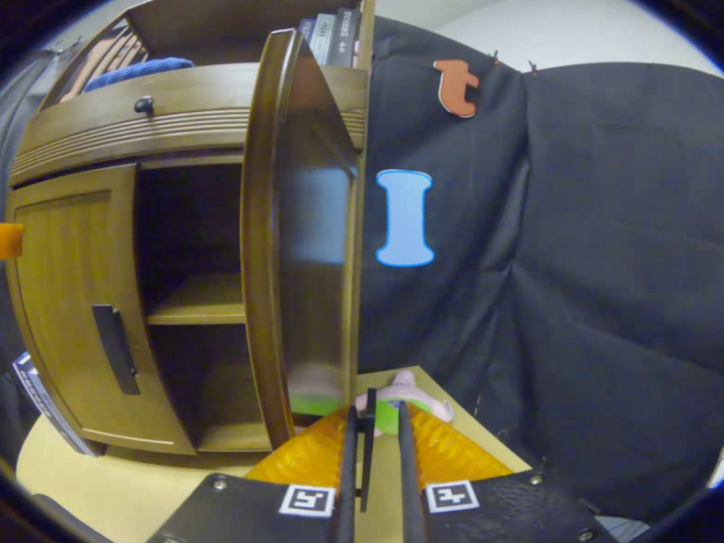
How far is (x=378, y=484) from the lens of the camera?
0.38 metres

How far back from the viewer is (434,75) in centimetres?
75.9

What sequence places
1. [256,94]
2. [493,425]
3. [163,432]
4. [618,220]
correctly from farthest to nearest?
[493,425], [618,220], [163,432], [256,94]

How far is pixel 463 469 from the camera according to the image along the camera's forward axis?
7.4cm

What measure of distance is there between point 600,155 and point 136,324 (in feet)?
3.72

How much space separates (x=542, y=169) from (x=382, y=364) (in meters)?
0.93

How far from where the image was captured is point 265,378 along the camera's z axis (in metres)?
0.13

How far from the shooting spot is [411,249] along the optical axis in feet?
2.71

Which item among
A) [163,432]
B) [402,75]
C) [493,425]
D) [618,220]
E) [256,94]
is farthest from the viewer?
[493,425]

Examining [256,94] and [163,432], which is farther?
[163,432]

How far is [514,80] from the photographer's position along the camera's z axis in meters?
0.82

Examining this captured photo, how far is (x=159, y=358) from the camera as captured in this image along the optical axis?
12.84 inches

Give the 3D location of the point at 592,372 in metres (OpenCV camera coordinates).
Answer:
(0.668, 0.325, 0.618)

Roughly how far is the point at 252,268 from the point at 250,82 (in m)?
0.32

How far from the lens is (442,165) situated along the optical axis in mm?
826

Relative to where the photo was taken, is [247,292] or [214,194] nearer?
[247,292]

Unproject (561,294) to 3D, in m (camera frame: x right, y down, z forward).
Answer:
(0.618, 0.073, 0.762)

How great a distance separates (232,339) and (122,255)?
1.644 ft

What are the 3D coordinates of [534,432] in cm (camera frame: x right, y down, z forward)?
(60.5, 63.7, 76.4)

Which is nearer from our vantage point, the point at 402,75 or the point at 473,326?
the point at 402,75

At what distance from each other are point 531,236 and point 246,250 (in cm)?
99.3

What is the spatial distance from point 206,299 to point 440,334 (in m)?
0.76

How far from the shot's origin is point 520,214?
0.91 meters
